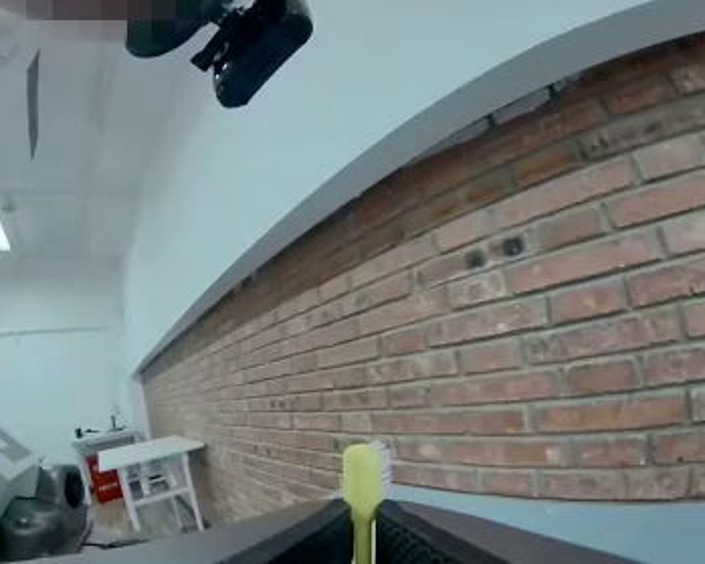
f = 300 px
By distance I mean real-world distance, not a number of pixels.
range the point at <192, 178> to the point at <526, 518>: 62.4 inches.
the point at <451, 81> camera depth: 16.7 inches.
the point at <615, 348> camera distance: 13.4 inches.
